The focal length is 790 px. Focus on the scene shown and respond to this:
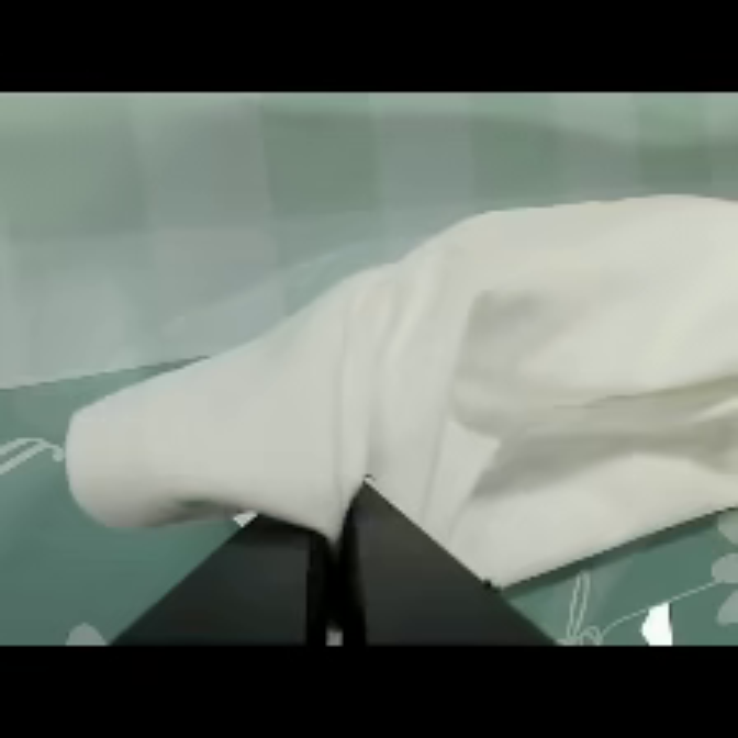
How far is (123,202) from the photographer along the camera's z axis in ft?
0.740

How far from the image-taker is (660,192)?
0.312m

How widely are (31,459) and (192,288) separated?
0.218 ft

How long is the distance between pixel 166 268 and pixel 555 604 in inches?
7.44

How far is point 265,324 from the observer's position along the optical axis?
24.5 cm

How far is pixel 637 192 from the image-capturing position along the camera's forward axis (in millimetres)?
307

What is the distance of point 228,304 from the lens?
24.0 cm

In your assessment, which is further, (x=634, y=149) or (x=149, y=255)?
(x=634, y=149)

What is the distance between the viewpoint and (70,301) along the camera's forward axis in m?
0.221

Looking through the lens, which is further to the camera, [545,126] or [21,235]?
[545,126]

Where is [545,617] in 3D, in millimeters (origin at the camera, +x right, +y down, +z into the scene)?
(76, 89, 298)

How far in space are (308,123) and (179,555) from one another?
0.455ft

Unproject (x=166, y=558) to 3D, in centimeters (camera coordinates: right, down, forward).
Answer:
(-5.3, 5.3, 23.5)

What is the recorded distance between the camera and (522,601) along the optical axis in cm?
29.2

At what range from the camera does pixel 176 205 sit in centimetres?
23.2

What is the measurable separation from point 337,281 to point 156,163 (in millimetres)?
66

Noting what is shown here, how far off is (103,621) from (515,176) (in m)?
0.201

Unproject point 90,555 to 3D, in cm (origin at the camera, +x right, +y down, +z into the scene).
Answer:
(-7.2, 5.0, 22.6)

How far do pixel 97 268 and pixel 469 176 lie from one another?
130 millimetres

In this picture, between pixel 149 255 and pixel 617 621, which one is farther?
pixel 617 621

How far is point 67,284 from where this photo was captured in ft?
0.722
